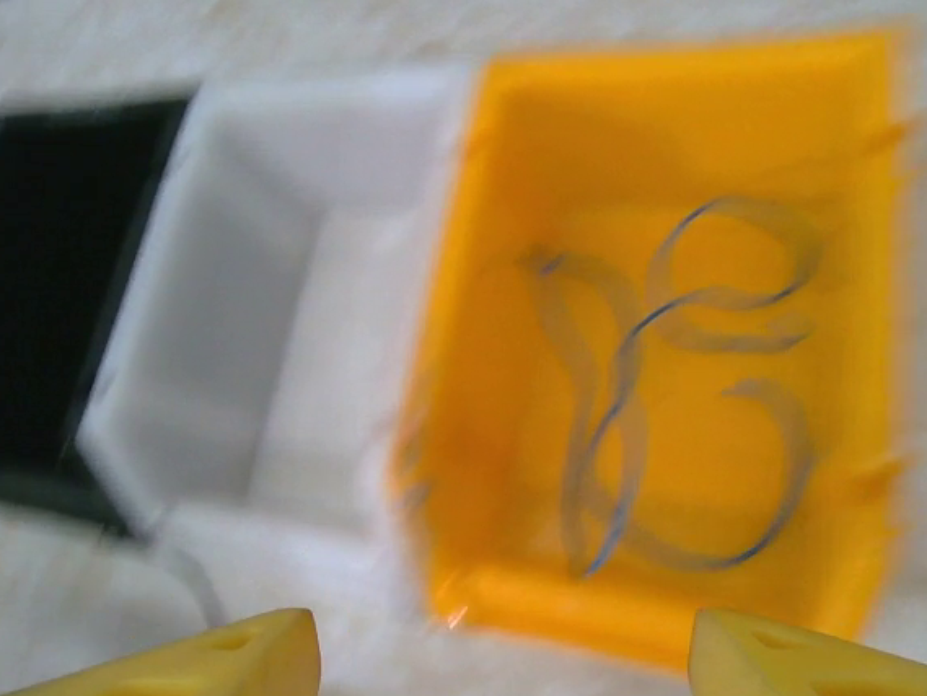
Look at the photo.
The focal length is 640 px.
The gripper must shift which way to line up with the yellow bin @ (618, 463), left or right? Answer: Right, as far as I can tell.
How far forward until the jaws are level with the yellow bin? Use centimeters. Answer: 13.0 cm more.
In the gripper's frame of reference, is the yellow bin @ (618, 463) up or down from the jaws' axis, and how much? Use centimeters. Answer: Go 5.0 cm down.
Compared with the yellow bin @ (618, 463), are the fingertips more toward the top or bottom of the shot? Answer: The fingertips are nearer the bottom of the shot than the yellow bin @ (618, 463).
